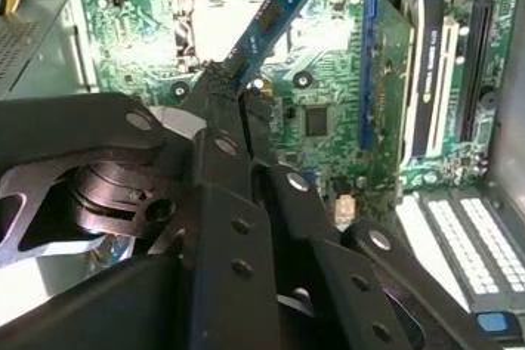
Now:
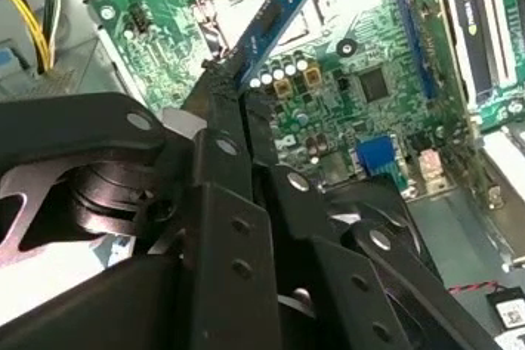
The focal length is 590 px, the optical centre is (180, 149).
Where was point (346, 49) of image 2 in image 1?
[302, 81]
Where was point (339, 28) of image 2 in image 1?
[301, 60]
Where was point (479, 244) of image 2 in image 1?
hidden
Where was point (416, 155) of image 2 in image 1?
[334, 197]
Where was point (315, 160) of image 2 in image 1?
hidden
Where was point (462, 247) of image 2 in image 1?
hidden
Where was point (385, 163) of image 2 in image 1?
hidden
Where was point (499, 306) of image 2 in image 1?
out of view
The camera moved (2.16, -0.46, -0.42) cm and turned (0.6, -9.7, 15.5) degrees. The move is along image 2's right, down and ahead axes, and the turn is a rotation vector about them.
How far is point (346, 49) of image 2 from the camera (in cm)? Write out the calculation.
Match in image 1: (302, 81)
Lens distortion: small
Corrected for the turn = (302, 81) rotated by (-0.6, 9.7, -15.5) degrees = (386, 39)
Shift in x = 386 - 346 = 40 px
Pixels from centre = 386 - 180 = 206 px
Depth = (focal length * move right - pixels from centre * move ahead) / shift = (590 * 2.16 - 206 * (-0.42)) / 40 = (1274.4 - (-86.52)) / 40 = 1360.92 / 40 = 34.0 cm
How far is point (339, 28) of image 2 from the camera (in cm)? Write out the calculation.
Match in image 1: (301, 60)
Lens distortion: small
Corrected for the turn = (301, 60) rotated by (-0.6, 9.7, -15.5) degrees = (379, 18)
Shift in x = 379 - 339 = 40 px
Pixels from centre = 379 - 180 = 199 px
Depth = (focal length * move right - pixels from centre * move ahead) / shift = (590 * 2.16 - 199 * (-0.42)) / 40 = (1274.4 - (-83.58)) / 40 = 1357.98 / 40 = 33.9 cm
